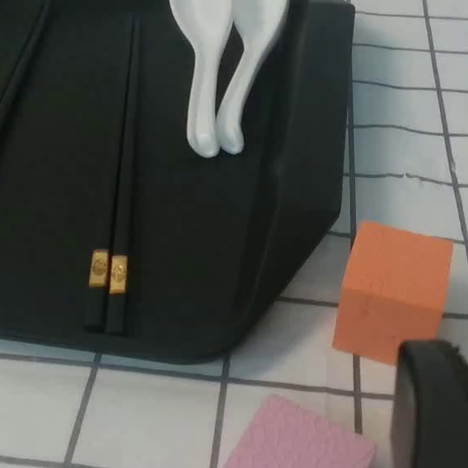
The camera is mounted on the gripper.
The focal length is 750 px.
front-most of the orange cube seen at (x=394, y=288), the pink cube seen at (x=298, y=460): The pink cube
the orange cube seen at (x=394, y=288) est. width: 3.2 centimeters
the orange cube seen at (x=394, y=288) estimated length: 4.7 centimeters
